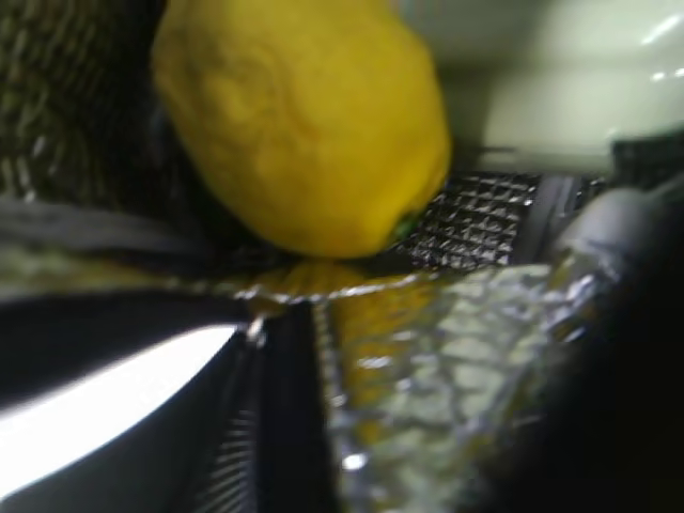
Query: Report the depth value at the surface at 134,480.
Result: 6.1 cm
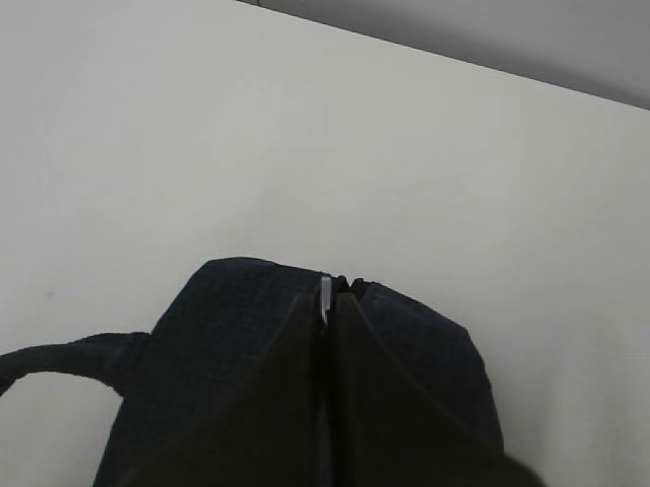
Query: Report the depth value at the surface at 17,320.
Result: 37.1 cm
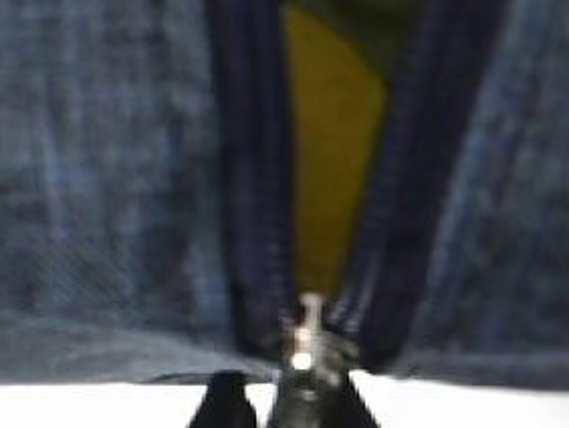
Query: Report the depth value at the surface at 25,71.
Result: 7.2 cm
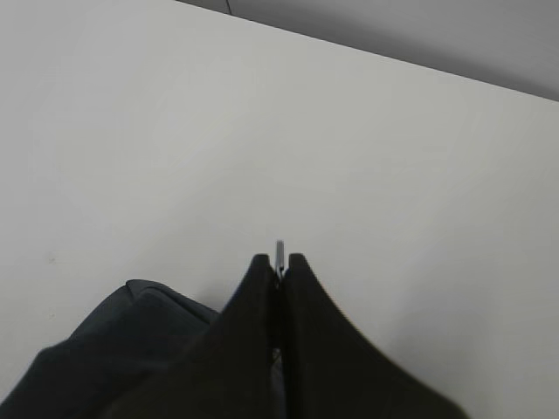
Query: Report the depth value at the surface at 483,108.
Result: 36.7 cm
